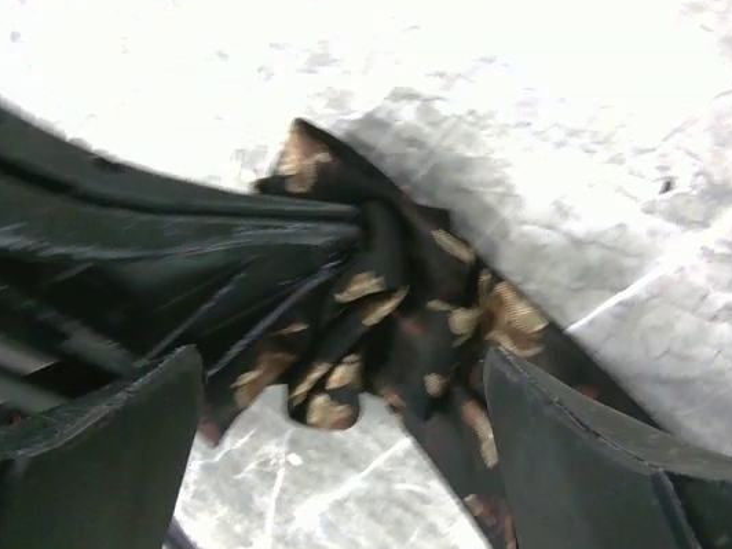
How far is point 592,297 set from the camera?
167mm

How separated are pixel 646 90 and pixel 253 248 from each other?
0.390ft

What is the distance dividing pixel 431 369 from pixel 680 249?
0.081 m

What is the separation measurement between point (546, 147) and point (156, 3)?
0.221 metres

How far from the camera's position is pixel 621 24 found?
0.150 m

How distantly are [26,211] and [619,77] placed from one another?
0.160m

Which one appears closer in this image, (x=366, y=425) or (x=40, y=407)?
(x=40, y=407)

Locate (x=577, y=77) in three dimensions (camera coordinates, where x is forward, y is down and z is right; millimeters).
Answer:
(159, -57, 62)

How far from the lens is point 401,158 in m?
0.202

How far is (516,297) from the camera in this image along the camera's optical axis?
0.580ft

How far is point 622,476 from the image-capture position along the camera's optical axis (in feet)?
0.228

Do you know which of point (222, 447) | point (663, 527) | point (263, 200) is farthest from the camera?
point (222, 447)

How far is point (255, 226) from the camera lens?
163 mm

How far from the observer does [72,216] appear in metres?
0.138

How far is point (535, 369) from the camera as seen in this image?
12.4cm

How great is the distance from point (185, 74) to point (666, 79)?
219 millimetres

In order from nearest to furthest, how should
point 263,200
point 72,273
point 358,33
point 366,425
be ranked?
point 72,273 < point 263,200 < point 358,33 < point 366,425

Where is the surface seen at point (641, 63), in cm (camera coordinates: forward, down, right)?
(14.9, -5.7, 7.5)

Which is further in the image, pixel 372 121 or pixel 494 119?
pixel 372 121

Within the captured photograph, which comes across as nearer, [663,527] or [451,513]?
[663,527]

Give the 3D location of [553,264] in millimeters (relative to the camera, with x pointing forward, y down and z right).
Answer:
(173, -3, 60)

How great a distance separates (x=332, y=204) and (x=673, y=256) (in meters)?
0.103

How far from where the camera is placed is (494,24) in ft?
0.563
